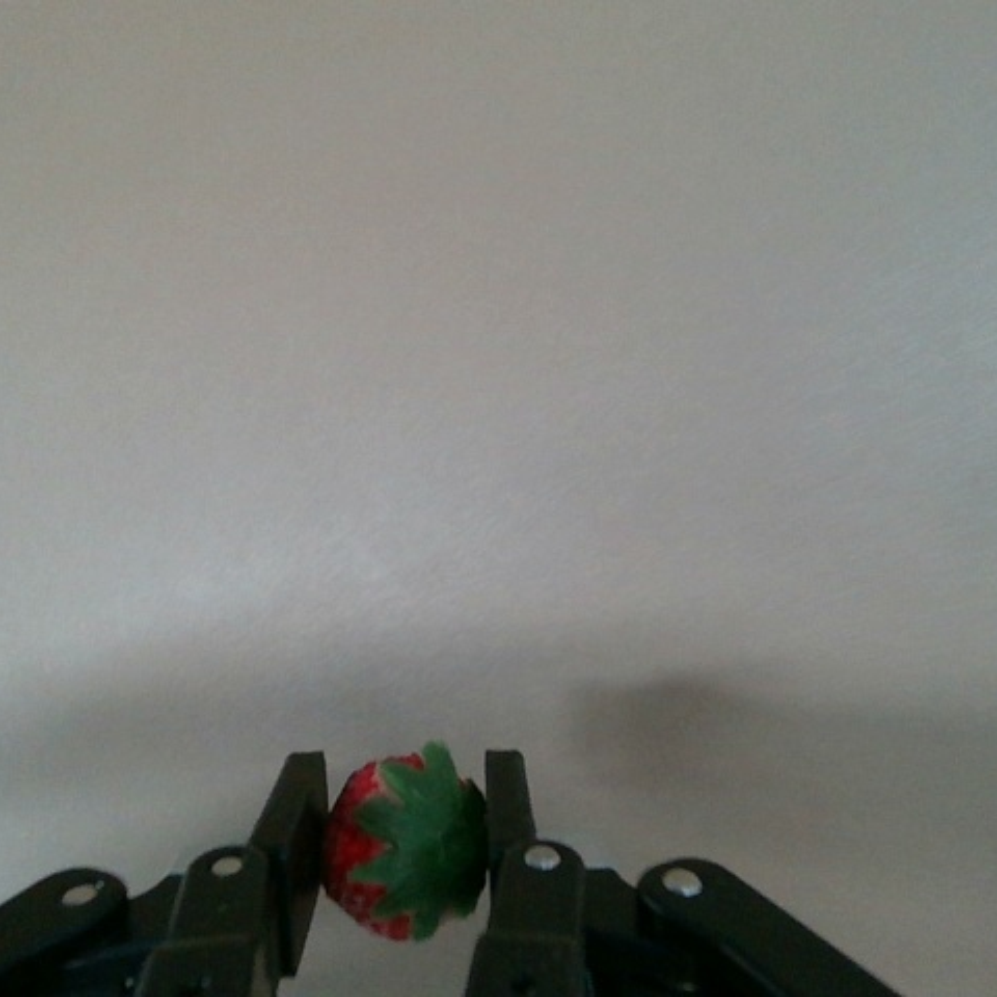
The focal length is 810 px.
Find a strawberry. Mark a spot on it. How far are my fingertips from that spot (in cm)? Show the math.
Where the fingertips would meet: pixel (405, 794), depth ≈ 16.4 cm
Strawberry: pixel (403, 836), depth ≈ 13.2 cm
Ahead = object depth − fingertip depth = 13.2 − 16.4 = -3.2 cm
Right of the fingertips ≈ 0.2 cm
Down from the fingertips ≈ -0.5 cm
Distance = √(ahead² + right² + down²) = √((-3.2)² + 0.2² + (-0.5)²) = 3.2 cm
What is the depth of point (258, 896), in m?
0.11
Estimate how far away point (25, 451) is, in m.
0.30
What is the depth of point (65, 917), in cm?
10.4
